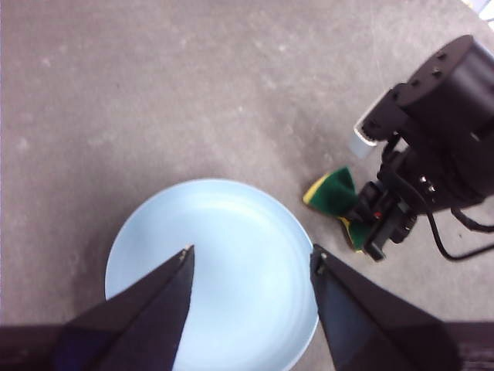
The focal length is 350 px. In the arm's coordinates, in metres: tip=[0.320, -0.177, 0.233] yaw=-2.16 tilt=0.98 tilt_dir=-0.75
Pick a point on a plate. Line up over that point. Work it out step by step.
Plate: pixel (252, 250)
Going straight down, the gripper lands at: (197, 354)
Offset right in the picture ≈ 0.048 m
Offset up in the picture ≈ 0.101 m
Picture right, in the arm's axes = (cos(yaw), sin(yaw)) = (cos(-2.16), sin(-2.16)) = (-0.556, -0.831)
Picture up, in the arm's axes = (-sin(yaw), cos(yaw)) = (0.831, -0.556)
Move = offset right × picture right + offset up × picture up = 0.048 × (-0.556, -0.831) + 0.101 × (0.831, -0.556) = (0.057, -0.096) m
New position = tip + move = (0.320, -0.177) + (0.057, -0.096) = (0.377, -0.273) m
Distance to move = √(0.057² + (-0.096)²) = 0.112 m
Lined up already (within 0.02 m)? 0.112 ≥ 0.02, so no
